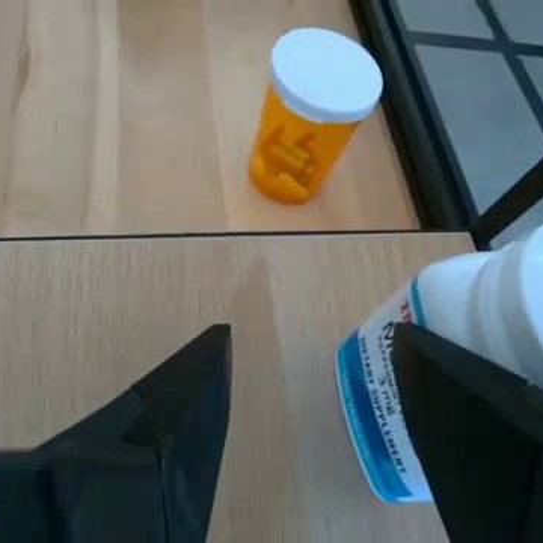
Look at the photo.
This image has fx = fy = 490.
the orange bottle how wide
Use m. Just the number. 0.037
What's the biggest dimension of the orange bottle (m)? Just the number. 0.073
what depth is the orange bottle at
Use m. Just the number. 0.183
